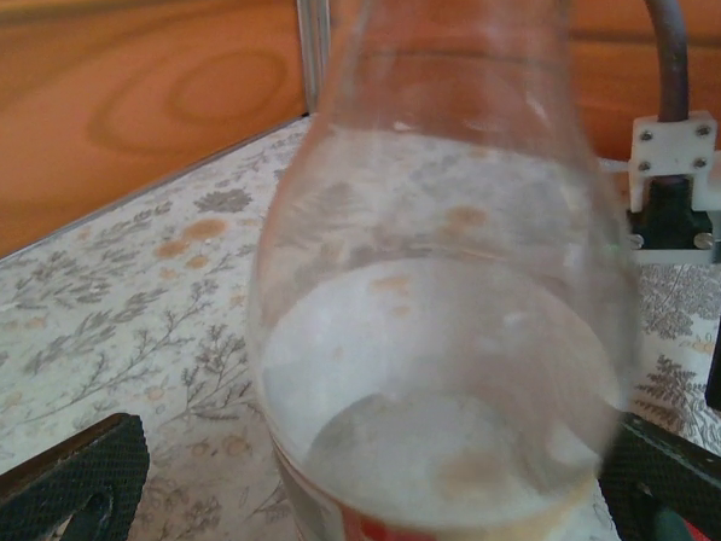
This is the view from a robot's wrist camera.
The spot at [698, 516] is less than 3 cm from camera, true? Nope.
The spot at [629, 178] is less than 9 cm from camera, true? Nope.
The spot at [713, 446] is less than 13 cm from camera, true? Nope.
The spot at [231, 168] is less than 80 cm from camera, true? Yep.
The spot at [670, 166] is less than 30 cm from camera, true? Yep.
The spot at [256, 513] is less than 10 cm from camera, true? Nope.
